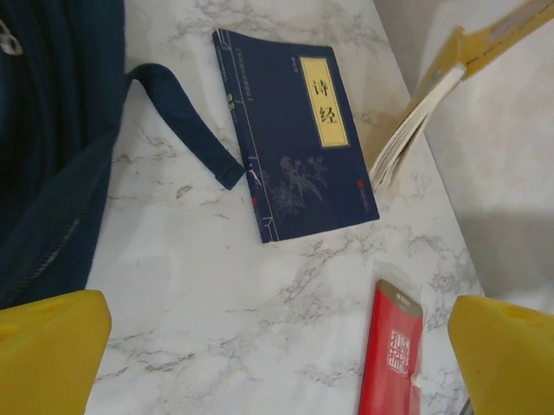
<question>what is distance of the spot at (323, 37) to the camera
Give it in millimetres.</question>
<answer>404 mm</answer>
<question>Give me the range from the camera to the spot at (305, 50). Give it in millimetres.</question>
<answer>342 mm</answer>
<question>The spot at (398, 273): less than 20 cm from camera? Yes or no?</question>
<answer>no</answer>
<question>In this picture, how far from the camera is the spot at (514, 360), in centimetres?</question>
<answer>6.9 cm</answer>
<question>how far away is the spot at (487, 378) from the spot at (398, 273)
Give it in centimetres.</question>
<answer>30.8 cm</answer>
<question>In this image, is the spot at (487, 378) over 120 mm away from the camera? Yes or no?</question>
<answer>no</answer>
